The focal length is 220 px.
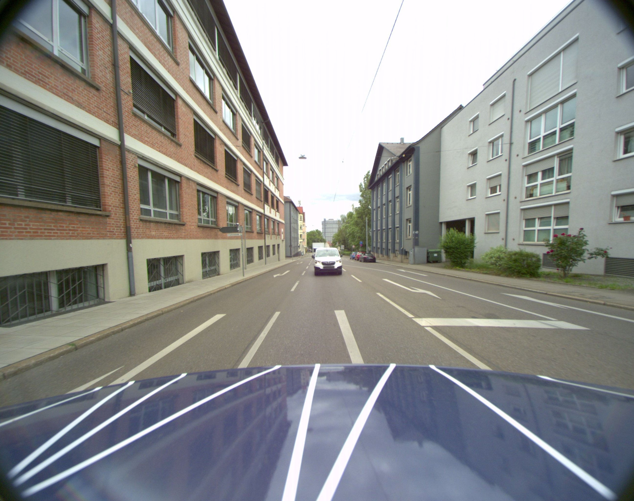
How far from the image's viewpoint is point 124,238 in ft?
23.9

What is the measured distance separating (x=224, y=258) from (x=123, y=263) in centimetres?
778

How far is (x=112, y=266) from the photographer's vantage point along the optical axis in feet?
22.7

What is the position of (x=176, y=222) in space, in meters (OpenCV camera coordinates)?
(-6.66, -1.44, 10.50)

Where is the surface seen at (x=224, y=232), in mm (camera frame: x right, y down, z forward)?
(-5913, -1302, 14113)

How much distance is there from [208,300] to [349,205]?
7304 cm

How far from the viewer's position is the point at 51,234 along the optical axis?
5395 mm

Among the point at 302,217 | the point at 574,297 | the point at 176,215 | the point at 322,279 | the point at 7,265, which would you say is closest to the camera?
the point at 7,265

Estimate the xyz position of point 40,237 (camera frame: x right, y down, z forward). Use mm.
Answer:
(-6461, -362, 5182)

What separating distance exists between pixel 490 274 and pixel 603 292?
18.9 feet

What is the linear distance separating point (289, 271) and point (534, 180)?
708 inches

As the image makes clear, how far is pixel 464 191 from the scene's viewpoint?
19951mm

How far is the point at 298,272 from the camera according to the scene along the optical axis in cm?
1781

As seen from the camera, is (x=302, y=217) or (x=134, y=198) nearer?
(x=134, y=198)

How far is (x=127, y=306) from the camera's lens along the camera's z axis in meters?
6.81

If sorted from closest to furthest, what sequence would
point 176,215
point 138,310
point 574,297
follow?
point 138,310 → point 574,297 → point 176,215

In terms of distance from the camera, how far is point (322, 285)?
1080 centimetres

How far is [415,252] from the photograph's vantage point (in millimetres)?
24003

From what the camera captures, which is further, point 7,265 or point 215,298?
point 215,298

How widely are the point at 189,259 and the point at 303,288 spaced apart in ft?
19.4

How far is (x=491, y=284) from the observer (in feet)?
35.4

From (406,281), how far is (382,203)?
2676 cm

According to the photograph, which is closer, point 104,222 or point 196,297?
point 104,222
